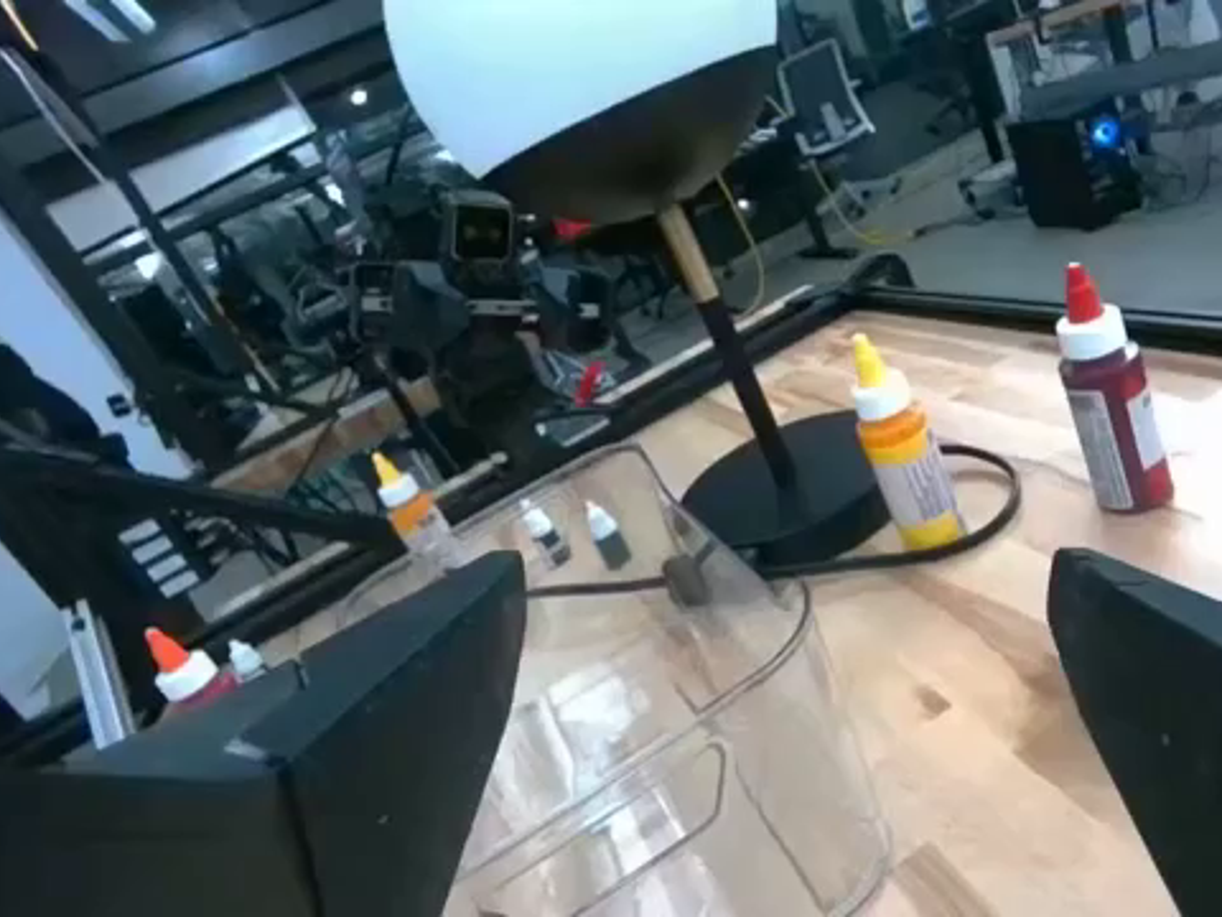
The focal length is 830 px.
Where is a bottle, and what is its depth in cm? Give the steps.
Pixel: (1103, 370)
Edges: (1067, 397), (1143, 378)
Apparent span = sqrt((1143 - 1067)^2 + (397 - 378)^2) = 78 px
Real span ≈ 3.2 cm
Depth = focal length * real span / apparent span = 830 * 3.2 / 78 = 34.1 cm
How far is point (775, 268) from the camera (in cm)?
466.9
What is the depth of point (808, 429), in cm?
57.1
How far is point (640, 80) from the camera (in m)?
0.366
